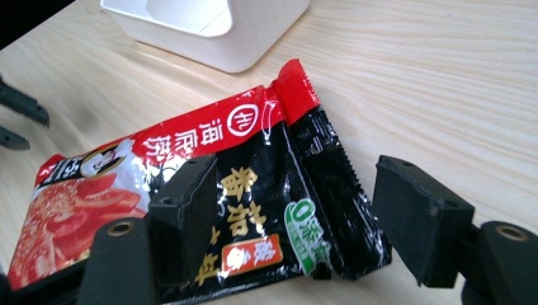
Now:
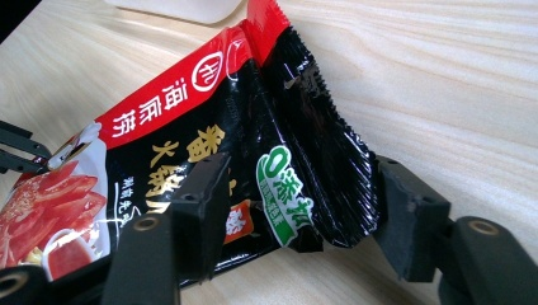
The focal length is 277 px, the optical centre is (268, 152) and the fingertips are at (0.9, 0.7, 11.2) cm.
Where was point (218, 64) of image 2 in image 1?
[253, 116]
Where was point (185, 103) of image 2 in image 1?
[221, 142]
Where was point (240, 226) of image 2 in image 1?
[271, 255]
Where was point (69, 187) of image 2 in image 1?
[112, 199]
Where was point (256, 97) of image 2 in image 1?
[288, 155]
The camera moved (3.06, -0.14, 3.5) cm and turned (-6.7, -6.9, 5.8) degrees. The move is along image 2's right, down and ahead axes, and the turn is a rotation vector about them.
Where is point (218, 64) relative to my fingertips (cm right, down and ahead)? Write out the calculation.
Match in image 1: (253, 116)
Lens distortion: small
With the camera's turn undone = (253, 116) rotated by (6.7, 6.9, -5.8) degrees = (281, 82)
Shift in x = 281 - 218 = 63 px
Pixels from centre = 281 - 268 = 13 px
Depth = (focal length * move right - pixels from centre * move ahead) / shift = (277 * 3.06 - 13 * 3.5) / 63 = (847.62 - 45.5) / 63 = 802.12 / 63 = 12.7 cm
Right of the camera = (x - centre x) * depth / focal length = (218 - 268) * 12.7 / 277 = -2.3 cm
Down from the camera = (y - centre y) * depth / focal length = (64 - 152) * 12.7 / 277 = -4.0 cm
From the fingertips = (right, down, depth) - fingertips = (-2.3, -4.0, 12.7) - (0.9, 0.7, 11.2) = (-3.2, -4.7, 1.5) cm
Between the fingers? no
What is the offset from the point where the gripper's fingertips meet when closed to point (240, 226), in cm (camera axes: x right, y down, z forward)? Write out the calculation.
Match in image 1: (271, 255)
Lens distortion: small
With the camera's turn undone = (271, 255) rotated by (6.7, 6.9, -5.8) degrees = (312, 218)
Shift in x = 312 - 240 = 72 px
Pixels from centre = 312 - 268 = 44 px
Depth = (focal length * move right - pixels from centre * move ahead) / shift = (277 * 3.06 - 44 * 3.5) / 72 = (847.62 - 154) / 72 = 693.62 / 72 = 9.6 cm
Right of the camera = (x - centre x) * depth / focal length = (240 - 268) * 9.6 / 277 = -1.0 cm
Down from the camera = (y - centre y) * depth / focal length = (226 - 152) * 9.6 / 277 = 2.6 cm
From the fingertips = (right, down, depth) - fingertips = (-1.0, 2.6, 9.6) - (0.9, 0.7, 11.2) = (-1.9, 1.9, -1.6) cm
Between the fingers? maybe
